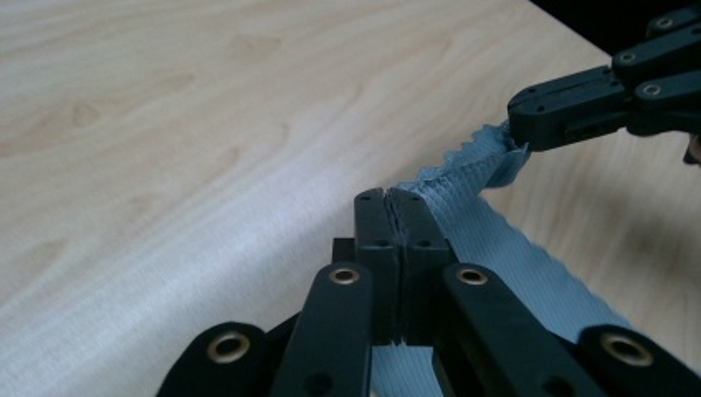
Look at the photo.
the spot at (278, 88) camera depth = 21.7 cm.
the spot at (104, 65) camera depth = 19.3 cm.
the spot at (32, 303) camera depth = 12.7 cm.
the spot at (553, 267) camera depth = 19.5 cm.
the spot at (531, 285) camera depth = 18.4 cm.
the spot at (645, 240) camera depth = 22.9 cm.
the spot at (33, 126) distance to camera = 16.3 cm.
